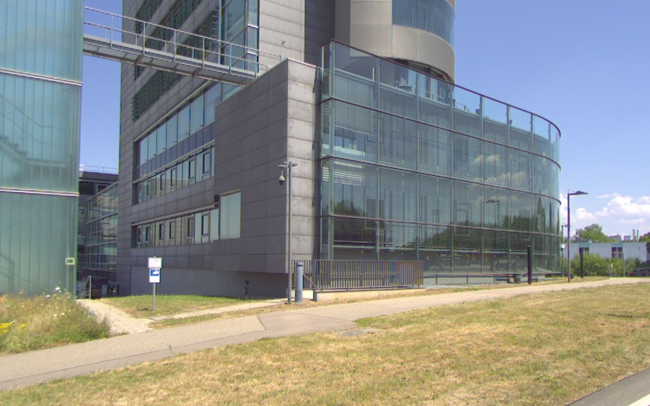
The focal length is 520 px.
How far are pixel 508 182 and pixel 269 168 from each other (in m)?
14.4

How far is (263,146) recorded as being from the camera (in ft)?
68.7

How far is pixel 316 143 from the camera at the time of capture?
2025 centimetres

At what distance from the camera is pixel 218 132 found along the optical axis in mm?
24961

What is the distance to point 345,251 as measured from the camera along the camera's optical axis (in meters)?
21.0

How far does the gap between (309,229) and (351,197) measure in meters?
2.68

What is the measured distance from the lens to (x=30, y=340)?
10862 millimetres

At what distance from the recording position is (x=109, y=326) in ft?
39.3

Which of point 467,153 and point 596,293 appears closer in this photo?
point 596,293

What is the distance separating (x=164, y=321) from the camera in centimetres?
1310

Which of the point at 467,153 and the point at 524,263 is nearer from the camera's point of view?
the point at 467,153

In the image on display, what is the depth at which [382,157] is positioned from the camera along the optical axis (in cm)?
2270

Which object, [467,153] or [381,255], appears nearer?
[381,255]

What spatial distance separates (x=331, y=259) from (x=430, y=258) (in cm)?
857

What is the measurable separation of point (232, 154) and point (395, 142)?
725cm

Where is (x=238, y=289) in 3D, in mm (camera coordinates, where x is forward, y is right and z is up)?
(25012, -4249, -4061)

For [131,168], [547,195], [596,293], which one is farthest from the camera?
[131,168]

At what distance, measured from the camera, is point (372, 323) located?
11.9 meters

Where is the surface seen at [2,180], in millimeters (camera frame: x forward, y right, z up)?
(14911, -9565, 661)

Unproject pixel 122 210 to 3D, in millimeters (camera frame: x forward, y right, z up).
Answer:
(46053, -18324, -670)

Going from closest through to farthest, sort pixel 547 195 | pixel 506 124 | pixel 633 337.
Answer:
pixel 633 337 → pixel 506 124 → pixel 547 195

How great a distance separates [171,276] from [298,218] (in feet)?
57.7

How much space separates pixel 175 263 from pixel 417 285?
1811cm
